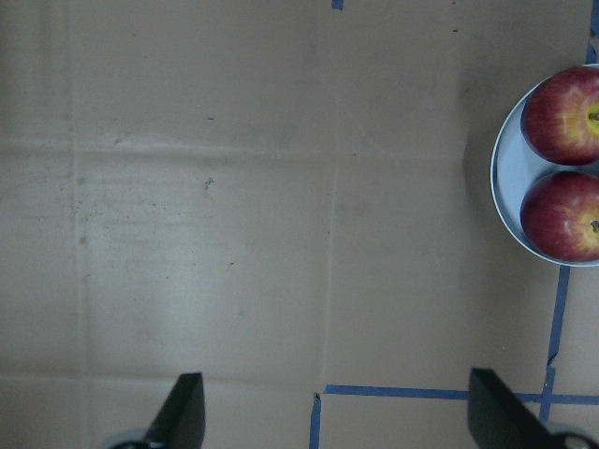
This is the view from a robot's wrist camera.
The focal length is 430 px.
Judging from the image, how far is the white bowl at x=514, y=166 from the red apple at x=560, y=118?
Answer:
It's about 0.070 metres.
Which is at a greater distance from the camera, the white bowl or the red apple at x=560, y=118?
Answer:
The white bowl is the farther one.
